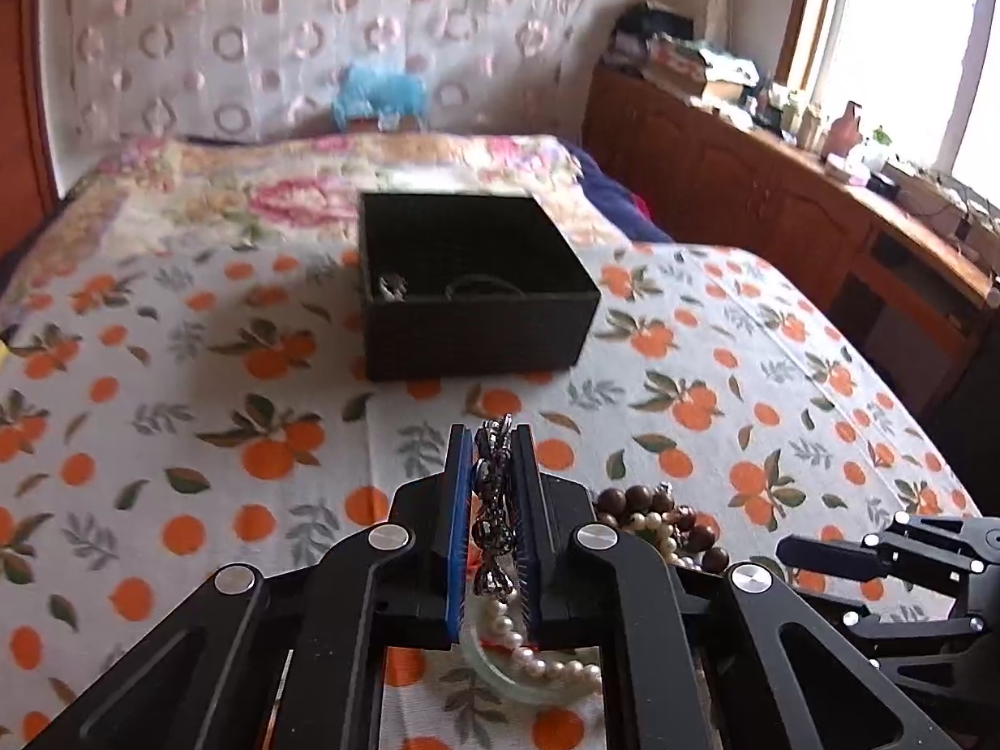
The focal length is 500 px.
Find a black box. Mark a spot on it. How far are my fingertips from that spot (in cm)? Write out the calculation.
Where the fingertips would meet: at (490, 446), depth ≈ 13.1 cm
Black box: at (476, 325), depth ≈ 26.0 cm
Forward = object depth - fingertip depth = 26.0 - 13.1 = 12.9 cm
Right of the fingertips ≈ -0.8 cm
Down from the fingertips ≈ -3.0 cm
Straight-line distance = sqrt(forward^2 + right^2 + down^2) = sqrt(12.9^2 + (-0.8)^2 + (-3.0)^2) = 13.3 cm
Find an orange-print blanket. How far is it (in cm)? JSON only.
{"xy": [188, 414], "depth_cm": 22.6}
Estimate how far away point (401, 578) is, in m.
0.073
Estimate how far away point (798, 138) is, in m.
1.459
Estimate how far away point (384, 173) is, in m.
1.226
